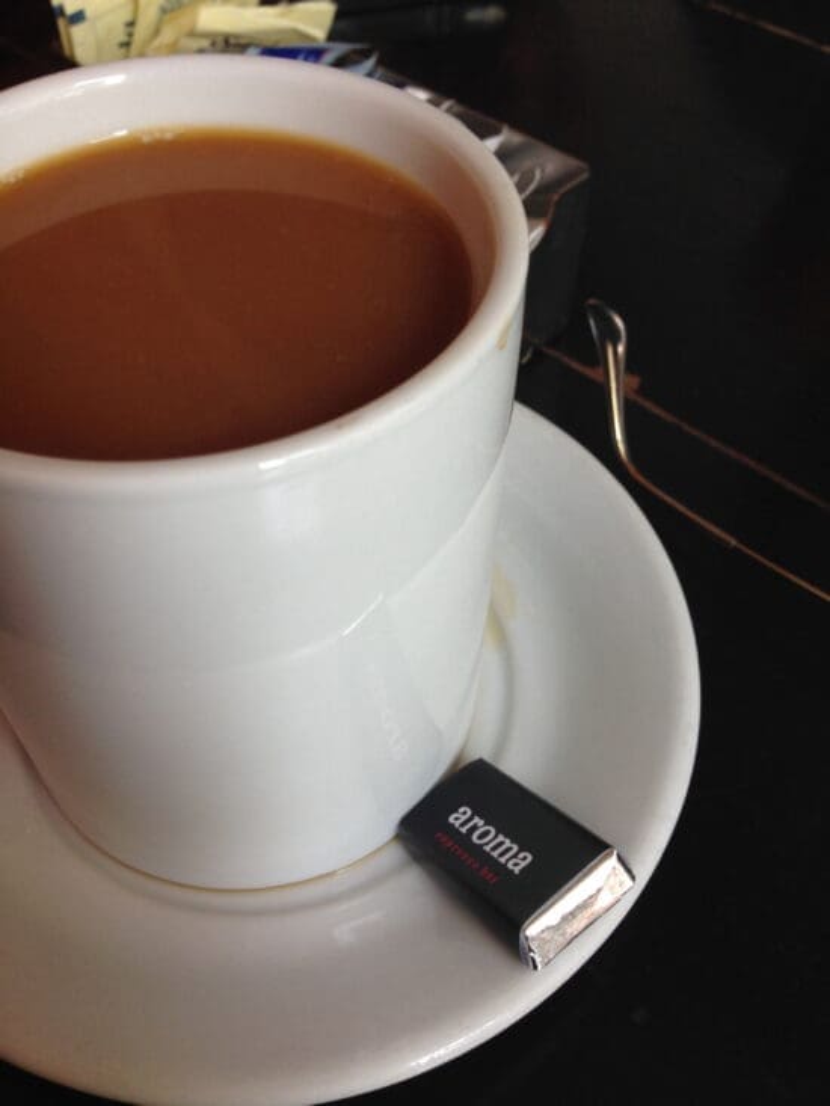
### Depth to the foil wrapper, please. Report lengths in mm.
257 mm

